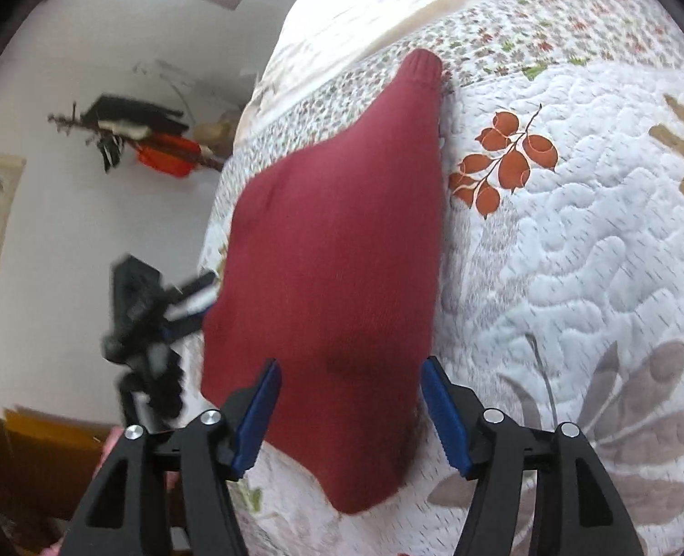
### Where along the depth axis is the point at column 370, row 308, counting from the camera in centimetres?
14.4 cm.

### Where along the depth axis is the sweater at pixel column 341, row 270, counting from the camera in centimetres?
15.8 cm.

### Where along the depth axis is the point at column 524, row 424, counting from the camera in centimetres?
10.0 cm.

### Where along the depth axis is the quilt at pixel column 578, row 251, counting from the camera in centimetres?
9.6 cm.

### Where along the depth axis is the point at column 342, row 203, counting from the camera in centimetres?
16.6 cm.

